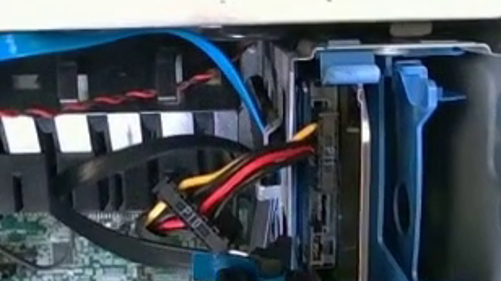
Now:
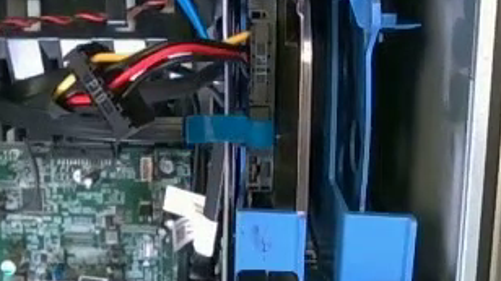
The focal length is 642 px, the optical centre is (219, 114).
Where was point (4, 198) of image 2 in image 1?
[34, 254]
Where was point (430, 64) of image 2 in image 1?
[471, 130]
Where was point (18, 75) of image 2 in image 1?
[64, 148]
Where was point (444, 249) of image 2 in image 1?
out of view
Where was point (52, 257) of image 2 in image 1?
out of view
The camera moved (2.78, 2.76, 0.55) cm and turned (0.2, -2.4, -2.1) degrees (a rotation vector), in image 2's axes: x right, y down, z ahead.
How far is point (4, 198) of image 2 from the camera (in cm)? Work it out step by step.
Same point in image 1: (34, 254)
Lens distortion: small
With the camera's turn undone = (34, 254) rotated by (-0.2, 2.4, 2.1) degrees = (58, 248)
Shift in x = 58 - 4 = 54 px
Pixels from centre = 58 - 219 = -161 px
Depth = (focal length * move right - pixels from centre * move ahead) / shift = (642 * 2.78 - (-161) * 0.55) / 54 = (1784.76 - (-88.55)) / 54 = 1873.31 / 54 = 34.7 cm
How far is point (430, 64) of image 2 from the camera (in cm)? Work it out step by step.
Same point in image 1: (471, 130)
Lens distortion: small
With the camera's turn undone = (471, 130) rotated by (-0.2, 2.4, 2.1) degrees = (502, 142)
Shift in y = 142 - 64 = 78 px
Pixels from centre = 142 - 114 = 28 px
Depth = (focal length * move down - pixels from centre * move ahead) / shift = (642 * 2.76 - 28 * 0.55) / 78 = (1771.92 - 15.4) / 78 = 1756.52 / 78 = 22.5 cm
